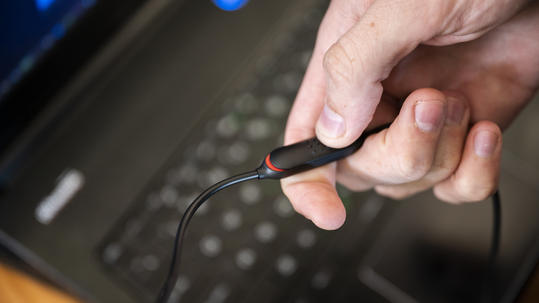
The direct distance between point 225,215 and the black plastic housing near 306,156 works out to 6.6 cm.
The distance from point 236,215 to point 332,211 is 6.7 cm.
As for the black plastic housing near 306,156 and point 476,65, the farther away is point 476,65.
The distance from the camera to point 332,211 comes out to 20.2 cm.
